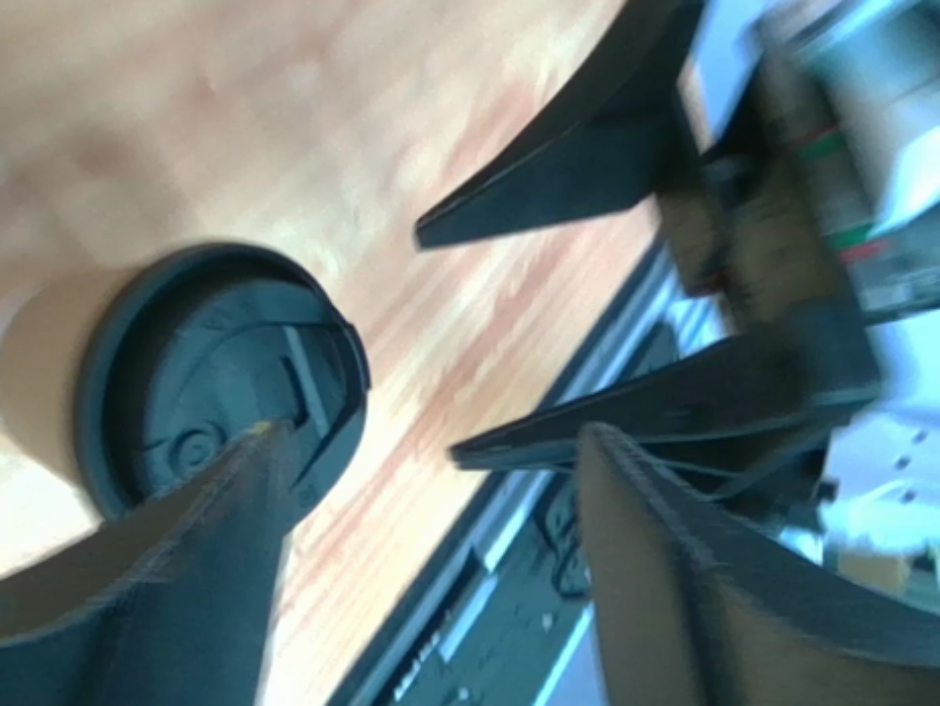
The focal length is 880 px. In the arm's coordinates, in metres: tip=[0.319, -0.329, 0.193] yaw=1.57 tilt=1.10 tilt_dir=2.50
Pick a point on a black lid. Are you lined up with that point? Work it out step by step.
Black lid: at (225, 350)
Going straight down, the gripper lands at: (139, 385)
Error right in the picture ≈ 0.021 m
Error up in the picture ≈ 0.008 m
Picture right, in the arm's axes = (cos(yaw), sin(yaw)) = (cos(1.57), sin(1.57)) = (0.001, 1.000)
Picture up, in the arm's axes = (-sin(yaw), cos(yaw)) = (-1.000, 0.001)
Move = error right · picture right + error up · picture up = 0.021 · (0.001, 1.000) + 0.008 · (-1.000, 0.001) = (-0.008, 0.021) m
New position = tip + move = (0.319, -0.329) + (-0.008, 0.021) = (0.311, -0.308) m
Distance to move = √((-0.008)² + 0.021²) = 0.022 m
Lined up (within 0.02 m)? 0.022 ≥ 0.02, so no
